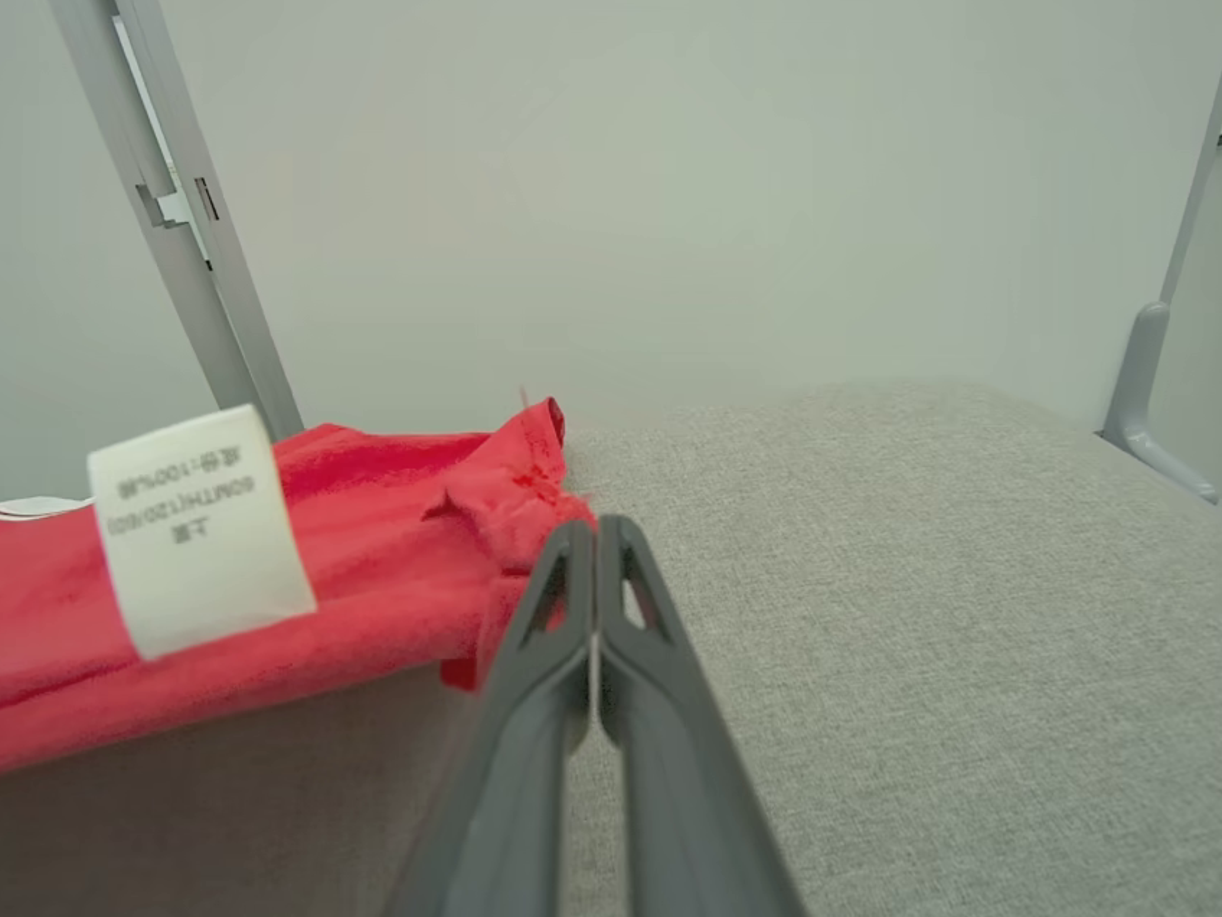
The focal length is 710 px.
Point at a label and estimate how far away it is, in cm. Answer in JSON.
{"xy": [195, 528], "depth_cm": 10.2}
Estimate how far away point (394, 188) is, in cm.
61.9
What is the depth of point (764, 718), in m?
0.22
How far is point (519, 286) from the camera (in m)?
0.68
